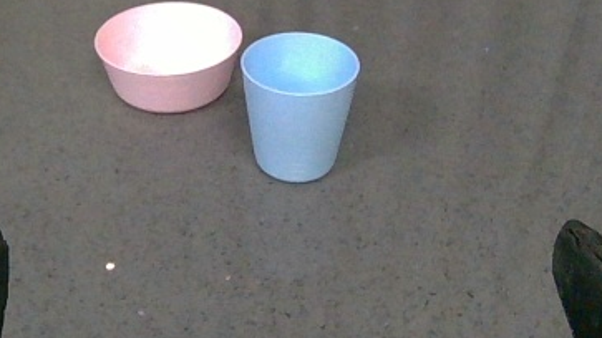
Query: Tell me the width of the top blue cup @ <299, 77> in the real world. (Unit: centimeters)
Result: Around 6.5 cm across.
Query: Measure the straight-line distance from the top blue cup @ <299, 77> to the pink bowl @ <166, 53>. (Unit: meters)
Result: Estimated: 0.165 m.
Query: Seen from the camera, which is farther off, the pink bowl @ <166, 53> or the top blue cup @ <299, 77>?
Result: I think the pink bowl.
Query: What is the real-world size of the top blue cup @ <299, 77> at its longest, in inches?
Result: About 4.1 in.
